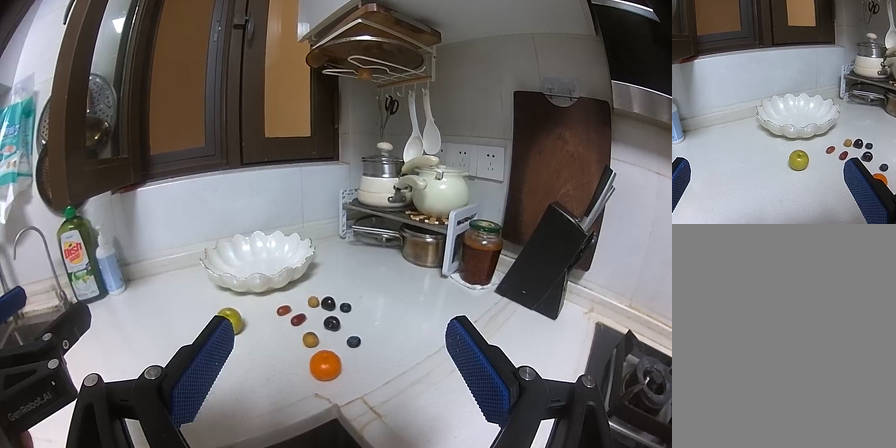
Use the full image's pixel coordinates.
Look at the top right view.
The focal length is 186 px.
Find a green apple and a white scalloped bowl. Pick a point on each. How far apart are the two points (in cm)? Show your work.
Green apple: at (798, 159), depth ≈ 40.6 cm
White scalloped bowl: at (798, 115), depth ≈ 69.9 cm
Offset in the image plane ≈ 9.8 cm
Depth offset = 69.9 − 40.6 = 29.3 cm
Total distance = √(offset in the image plane² + depth offset²) = √(9.8² + 29.3²) = 30.9 cm
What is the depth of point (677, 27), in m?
0.509
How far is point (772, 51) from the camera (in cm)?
70.2
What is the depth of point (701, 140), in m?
0.579
